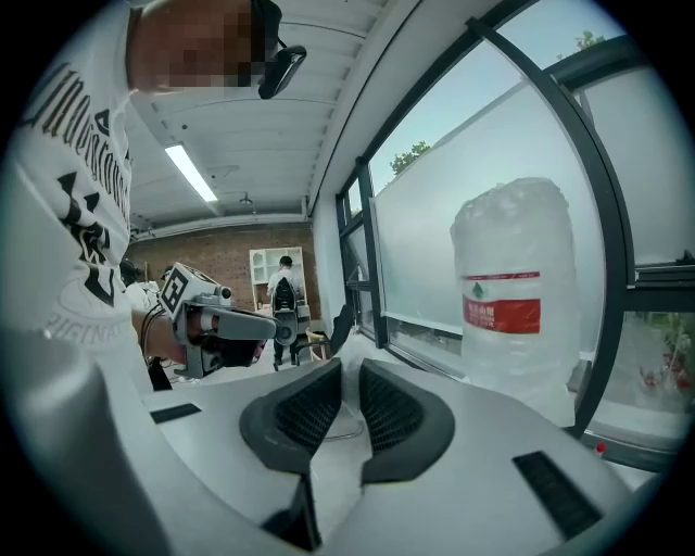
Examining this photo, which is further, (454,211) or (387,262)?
(387,262)

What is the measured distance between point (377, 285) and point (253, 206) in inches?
112.78

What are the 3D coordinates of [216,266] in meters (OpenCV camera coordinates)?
(-2.642, -0.246, 2.693)

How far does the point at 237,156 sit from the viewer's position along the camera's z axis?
61.27 inches

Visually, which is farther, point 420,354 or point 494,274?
point 420,354

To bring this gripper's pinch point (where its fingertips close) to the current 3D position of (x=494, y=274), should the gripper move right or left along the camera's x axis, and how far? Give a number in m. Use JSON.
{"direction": "right", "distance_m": 0.249}

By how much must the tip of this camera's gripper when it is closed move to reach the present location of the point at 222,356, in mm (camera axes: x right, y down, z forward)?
(-197, 71, 99)

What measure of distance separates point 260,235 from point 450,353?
3.550 metres

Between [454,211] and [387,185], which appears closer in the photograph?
[454,211]

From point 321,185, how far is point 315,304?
225.6 centimetres

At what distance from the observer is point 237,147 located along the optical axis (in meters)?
1.403

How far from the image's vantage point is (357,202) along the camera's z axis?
2159 mm

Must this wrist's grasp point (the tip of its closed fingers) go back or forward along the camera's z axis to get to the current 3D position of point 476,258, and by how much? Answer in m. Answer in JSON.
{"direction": "forward", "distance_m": 0.155}

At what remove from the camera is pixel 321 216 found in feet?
8.331

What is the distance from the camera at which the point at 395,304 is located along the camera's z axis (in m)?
1.549

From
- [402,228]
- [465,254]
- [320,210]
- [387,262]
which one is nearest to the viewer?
[465,254]

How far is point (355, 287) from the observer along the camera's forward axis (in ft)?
7.606

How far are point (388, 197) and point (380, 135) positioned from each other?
678 mm

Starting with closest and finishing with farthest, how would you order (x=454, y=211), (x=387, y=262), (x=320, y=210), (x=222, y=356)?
(x=222, y=356)
(x=454, y=211)
(x=387, y=262)
(x=320, y=210)

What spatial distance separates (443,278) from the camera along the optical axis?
3.244ft

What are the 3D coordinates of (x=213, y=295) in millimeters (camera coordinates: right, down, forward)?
(-219, 27, 216)

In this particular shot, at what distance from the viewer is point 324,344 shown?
1.525 meters

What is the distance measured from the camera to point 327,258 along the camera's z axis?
8.311ft

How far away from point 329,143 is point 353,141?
0.286 m

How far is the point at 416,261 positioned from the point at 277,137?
2.048 m

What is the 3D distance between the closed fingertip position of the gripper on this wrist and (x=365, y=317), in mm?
2297

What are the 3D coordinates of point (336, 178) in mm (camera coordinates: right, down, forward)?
(-206, -1460, 2145)
